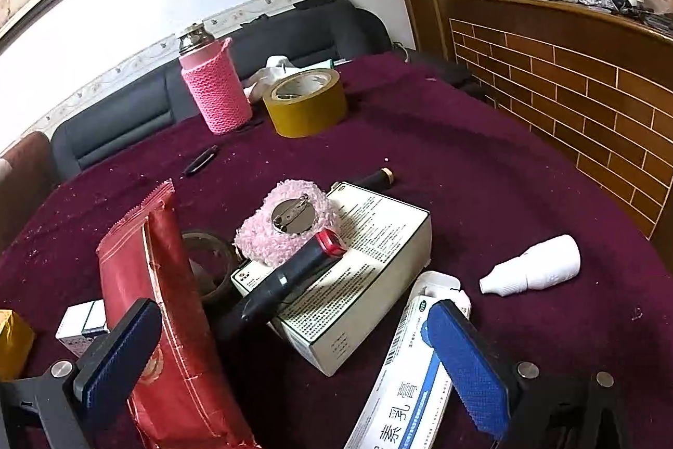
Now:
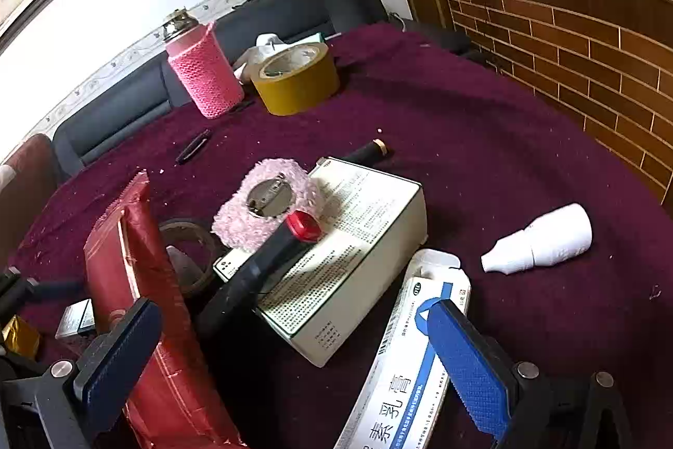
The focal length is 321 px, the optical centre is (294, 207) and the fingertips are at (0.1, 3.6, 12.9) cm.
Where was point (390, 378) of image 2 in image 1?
[399, 385]
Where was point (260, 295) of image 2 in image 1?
[283, 305]
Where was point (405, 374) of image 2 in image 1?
[412, 381]
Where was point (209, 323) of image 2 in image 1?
[229, 330]
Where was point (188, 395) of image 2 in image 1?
[206, 397]
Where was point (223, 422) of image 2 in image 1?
[238, 425]
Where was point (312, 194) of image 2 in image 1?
[333, 215]
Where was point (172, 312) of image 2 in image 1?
[193, 318]
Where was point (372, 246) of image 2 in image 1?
[385, 265]
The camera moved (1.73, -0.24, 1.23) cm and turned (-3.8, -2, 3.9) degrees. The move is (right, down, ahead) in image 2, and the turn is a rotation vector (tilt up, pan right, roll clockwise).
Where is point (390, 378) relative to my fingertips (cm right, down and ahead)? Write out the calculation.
Match in image 1: (399, 385)
Lens distortion: too large to triangulate
Depth ≈ 12.1 cm
Right of the camera ≈ 4.2 cm
Down from the camera ≈ 7.4 cm
Offset = (right, down, depth) - fingertips = (4.2, 7.4, 12.1) - (0.1, 3.6, 12.9) = (4.1, 3.8, -0.8) cm
Is that point where the fingertips would close? no
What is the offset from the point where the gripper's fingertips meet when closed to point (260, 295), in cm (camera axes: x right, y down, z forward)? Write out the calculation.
Match in image 1: (283, 305)
Lens distortion: small
With the camera's turn undone = (283, 305) rotated by (3.8, 2, -3.9) degrees = (300, 282)
Parallax in x = 300 - 260 = 40 px
Pixels from centre = 300 - 294 = 6 px
Depth = (focal length × move right - pixels from centre × move ahead) / parallax = (321 × 1.73 - 6 × 1.23) / 40 = (555.33 - 7.38) / 40 = 547.95 / 40 = 13.7 cm
Right of the camera ≈ -1.5 cm
Down from the camera ≈ 3.9 cm
Offset = (right, down, depth) - fingertips = (-1.5, 3.9, 13.7) - (0.1, 3.6, 12.9) = (-1.6, 0.3, 0.8) cm
Is that point where the fingertips would close? maybe
